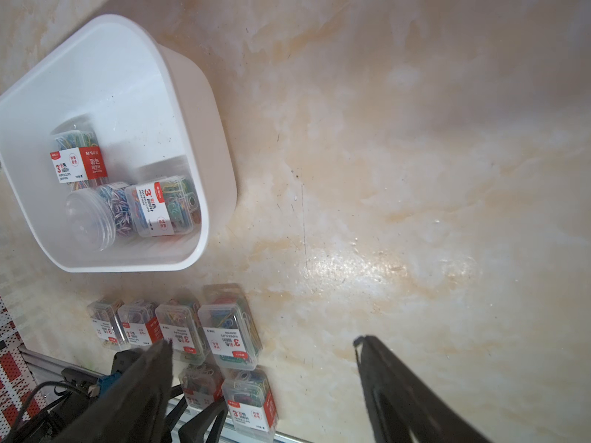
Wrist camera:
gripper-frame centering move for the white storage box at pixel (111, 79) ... Left: 13.8 cm; up: 9.3 cm.
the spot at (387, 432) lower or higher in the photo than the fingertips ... Lower.
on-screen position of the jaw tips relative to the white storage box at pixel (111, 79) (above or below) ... Below.
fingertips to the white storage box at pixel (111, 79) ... 25.2 cm.
